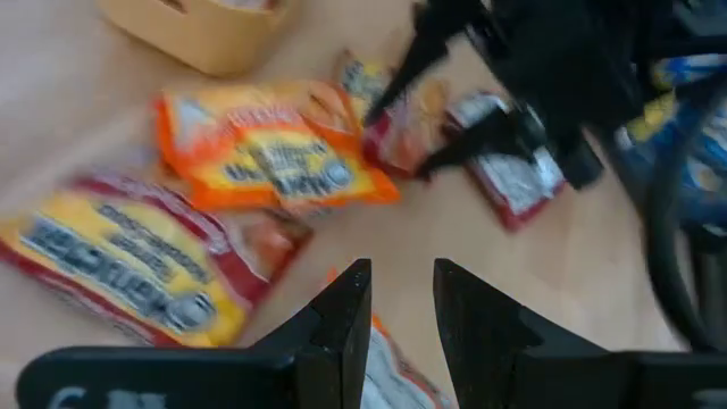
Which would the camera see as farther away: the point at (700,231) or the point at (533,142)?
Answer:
The point at (700,231) is further away.
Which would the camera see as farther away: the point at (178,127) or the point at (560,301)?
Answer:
The point at (560,301) is further away.
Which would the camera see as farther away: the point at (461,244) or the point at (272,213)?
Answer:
The point at (461,244) is further away.
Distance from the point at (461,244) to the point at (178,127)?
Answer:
About 23.7 cm.
